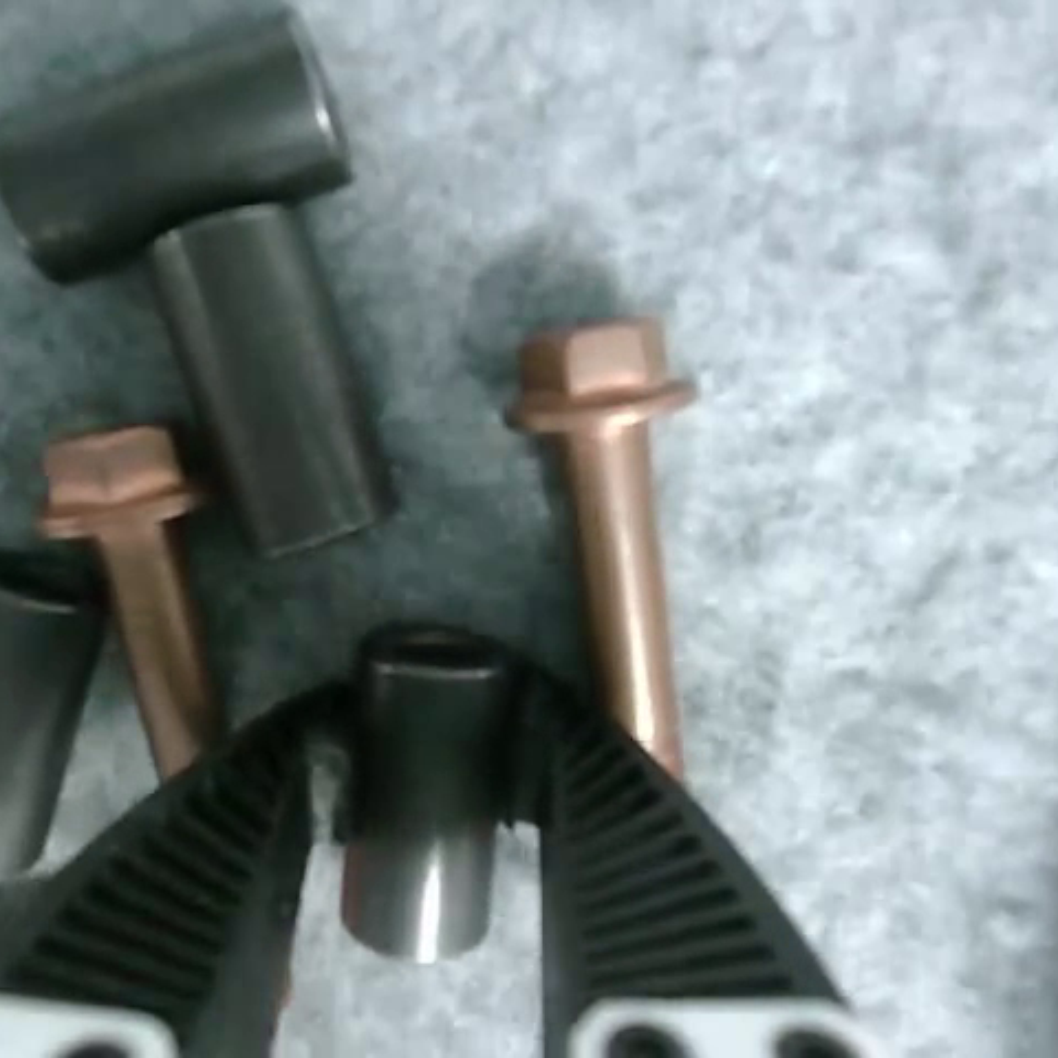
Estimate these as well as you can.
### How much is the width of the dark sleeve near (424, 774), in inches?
Somewhere near 0.7 in.

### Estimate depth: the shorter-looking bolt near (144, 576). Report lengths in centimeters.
Approximately 10.7 cm.

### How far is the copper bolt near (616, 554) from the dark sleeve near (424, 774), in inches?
About 1.2 in apart.

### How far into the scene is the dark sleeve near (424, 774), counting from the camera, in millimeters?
106 mm or so.

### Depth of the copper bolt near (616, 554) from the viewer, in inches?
Somewhere near 4.2 in.

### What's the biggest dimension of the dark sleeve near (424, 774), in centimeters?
My estimate is 3.6 cm.

